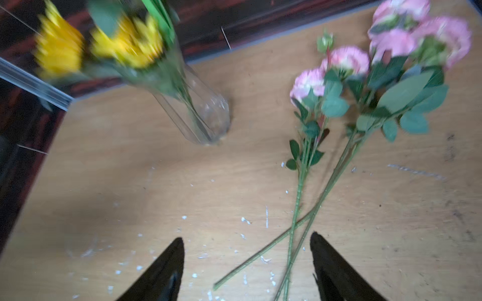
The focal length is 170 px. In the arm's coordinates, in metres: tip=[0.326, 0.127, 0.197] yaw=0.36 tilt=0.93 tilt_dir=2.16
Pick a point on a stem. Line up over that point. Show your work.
Stem: at (352, 147)
Where the gripper would land: (281, 238)
Offset right in the picture ≈ 0.126 m
Offset up in the picture ≈ 0.127 m
Picture right, in the arm's axes = (cos(yaw), sin(yaw)) = (cos(0.36), sin(0.36)) = (0.936, 0.352)
Picture up, in the arm's axes = (-sin(yaw), cos(yaw)) = (-0.352, 0.936)
Move = offset right * picture right + offset up * picture up = 0.126 * (0.936, 0.352) + 0.127 * (-0.352, 0.936) = (0.073, 0.163) m
Target = tip + move = (0.326, 0.127) + (0.073, 0.163) = (0.399, 0.290) m
Distance to move = sqrt(0.073^2 + 0.163^2) = 0.179 m
Already lined up (within 0.02 m)? 0.179 >= 0.02, so no
